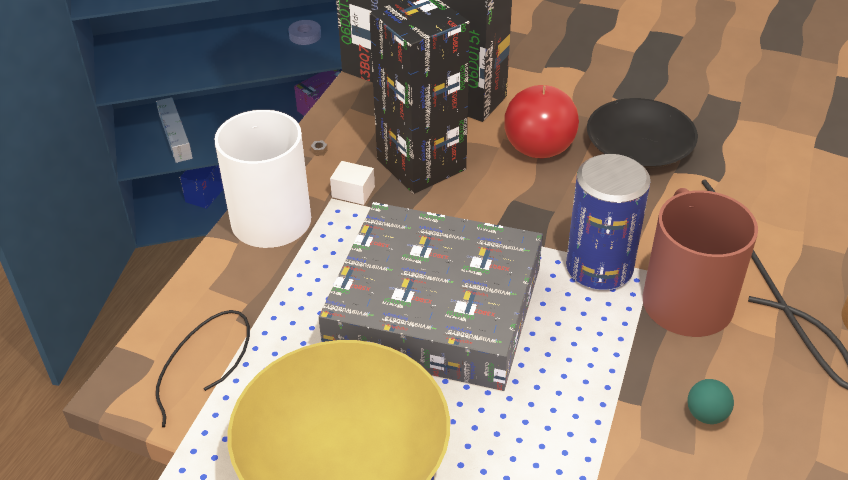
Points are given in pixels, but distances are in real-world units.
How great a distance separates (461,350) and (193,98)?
169.5 cm

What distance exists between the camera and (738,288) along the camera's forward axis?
919mm

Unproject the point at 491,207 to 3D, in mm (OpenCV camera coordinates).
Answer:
(71, -34, 1076)

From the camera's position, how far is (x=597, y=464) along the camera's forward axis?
33.33 inches

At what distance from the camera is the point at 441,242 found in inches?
38.10

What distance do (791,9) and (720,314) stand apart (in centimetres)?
60.0

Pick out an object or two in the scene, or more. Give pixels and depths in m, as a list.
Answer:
- bowl [642, 131]: 1.159 m
- can [607, 221]: 0.921 m

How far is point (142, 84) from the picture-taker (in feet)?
6.935

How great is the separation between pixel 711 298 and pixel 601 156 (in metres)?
0.162

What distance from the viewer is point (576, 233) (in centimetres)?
95.6

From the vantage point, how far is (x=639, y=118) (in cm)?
117.0

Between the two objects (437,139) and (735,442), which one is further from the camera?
(437,139)

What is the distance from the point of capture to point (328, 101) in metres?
1.213

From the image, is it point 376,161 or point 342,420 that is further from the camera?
point 376,161

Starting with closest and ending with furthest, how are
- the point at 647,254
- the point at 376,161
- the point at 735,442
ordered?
the point at 735,442
the point at 647,254
the point at 376,161

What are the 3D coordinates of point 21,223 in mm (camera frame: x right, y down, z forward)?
(-726, -30, 1844)

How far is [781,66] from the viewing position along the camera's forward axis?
49.39 inches

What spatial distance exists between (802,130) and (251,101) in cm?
150.9
